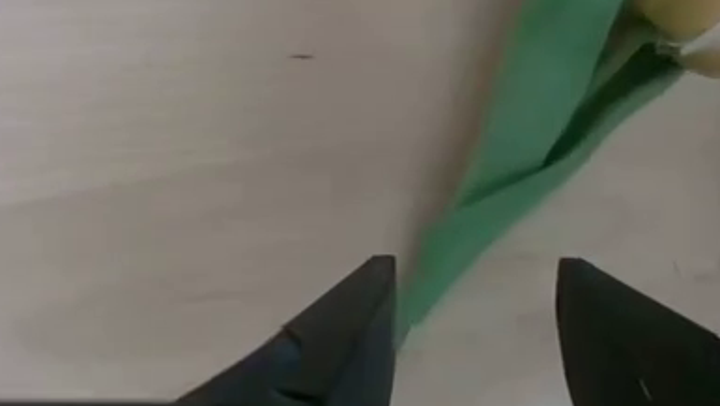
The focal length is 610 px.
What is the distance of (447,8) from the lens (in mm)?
122

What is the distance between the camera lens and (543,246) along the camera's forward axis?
0.477ft

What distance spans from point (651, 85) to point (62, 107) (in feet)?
0.393

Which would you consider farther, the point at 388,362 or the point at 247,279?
the point at 247,279

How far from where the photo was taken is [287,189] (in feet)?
0.431

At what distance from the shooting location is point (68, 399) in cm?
14.3

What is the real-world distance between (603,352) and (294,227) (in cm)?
7.3

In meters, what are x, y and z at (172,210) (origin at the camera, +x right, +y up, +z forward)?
(-0.039, -0.001, 0.130)

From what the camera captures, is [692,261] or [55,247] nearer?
[55,247]

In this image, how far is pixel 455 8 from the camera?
0.402 ft

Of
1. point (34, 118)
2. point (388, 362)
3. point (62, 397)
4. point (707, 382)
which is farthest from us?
point (62, 397)

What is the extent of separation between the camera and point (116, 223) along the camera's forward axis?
0.427ft

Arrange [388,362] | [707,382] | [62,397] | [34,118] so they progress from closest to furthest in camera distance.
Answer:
1. [707,382]
2. [388,362]
3. [34,118]
4. [62,397]

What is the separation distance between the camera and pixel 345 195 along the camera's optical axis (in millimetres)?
134

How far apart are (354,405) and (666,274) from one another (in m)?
0.120

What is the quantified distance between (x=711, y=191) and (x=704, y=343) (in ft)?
0.311

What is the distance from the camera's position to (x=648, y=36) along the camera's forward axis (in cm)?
11.2

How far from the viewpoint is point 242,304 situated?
0.458ft

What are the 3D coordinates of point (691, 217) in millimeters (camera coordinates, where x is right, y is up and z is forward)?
(87, -4, 149)

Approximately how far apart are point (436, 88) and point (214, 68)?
0.046 m

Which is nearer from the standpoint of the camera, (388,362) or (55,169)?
(388,362)

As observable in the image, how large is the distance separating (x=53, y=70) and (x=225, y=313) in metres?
0.061

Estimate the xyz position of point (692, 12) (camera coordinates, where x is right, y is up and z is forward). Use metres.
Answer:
(0.059, 0.034, 0.099)
